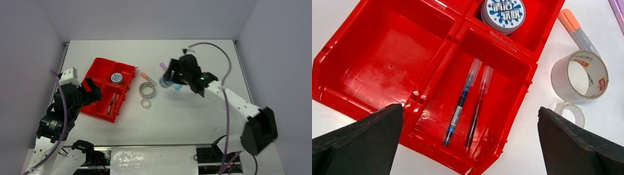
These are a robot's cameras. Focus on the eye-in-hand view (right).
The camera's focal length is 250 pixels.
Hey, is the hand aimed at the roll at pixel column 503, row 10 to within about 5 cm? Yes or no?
No

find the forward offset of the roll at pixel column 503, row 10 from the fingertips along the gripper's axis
22.4 cm

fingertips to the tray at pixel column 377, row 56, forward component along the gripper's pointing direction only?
17.8 cm

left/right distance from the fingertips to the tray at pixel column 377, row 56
14.3 cm to the left

